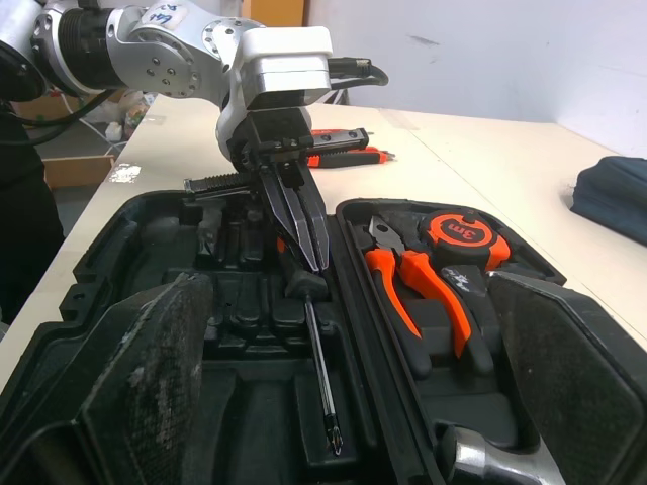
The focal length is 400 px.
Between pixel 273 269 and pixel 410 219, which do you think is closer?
pixel 273 269

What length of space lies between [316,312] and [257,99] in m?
0.11

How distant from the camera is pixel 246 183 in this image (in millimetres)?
274

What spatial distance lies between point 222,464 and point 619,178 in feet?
1.50

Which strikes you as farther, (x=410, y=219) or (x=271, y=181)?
(x=410, y=219)

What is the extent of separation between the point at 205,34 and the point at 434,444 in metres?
0.27

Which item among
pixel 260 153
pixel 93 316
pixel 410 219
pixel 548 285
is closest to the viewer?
pixel 548 285

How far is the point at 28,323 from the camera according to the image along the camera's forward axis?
0.20 metres

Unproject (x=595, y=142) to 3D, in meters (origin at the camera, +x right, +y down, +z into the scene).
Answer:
(0.490, -0.185, 0.717)

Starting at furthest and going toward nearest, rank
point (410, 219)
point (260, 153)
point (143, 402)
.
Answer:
point (410, 219)
point (260, 153)
point (143, 402)

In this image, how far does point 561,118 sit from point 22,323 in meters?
0.90

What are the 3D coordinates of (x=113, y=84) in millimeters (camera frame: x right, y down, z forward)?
(-162, -122, 299)

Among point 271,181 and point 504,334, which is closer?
point 504,334

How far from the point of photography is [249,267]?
254 mm

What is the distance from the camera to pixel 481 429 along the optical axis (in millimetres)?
170

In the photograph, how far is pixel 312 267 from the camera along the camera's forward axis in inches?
9.03

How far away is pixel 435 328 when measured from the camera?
8.40 inches

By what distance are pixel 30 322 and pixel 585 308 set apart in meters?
0.24

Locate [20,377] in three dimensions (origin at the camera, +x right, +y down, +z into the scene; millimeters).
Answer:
(-118, 51, 152)

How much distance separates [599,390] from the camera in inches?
2.41

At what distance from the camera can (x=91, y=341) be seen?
0.06 m

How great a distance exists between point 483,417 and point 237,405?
10.8 cm

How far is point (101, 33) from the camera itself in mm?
272
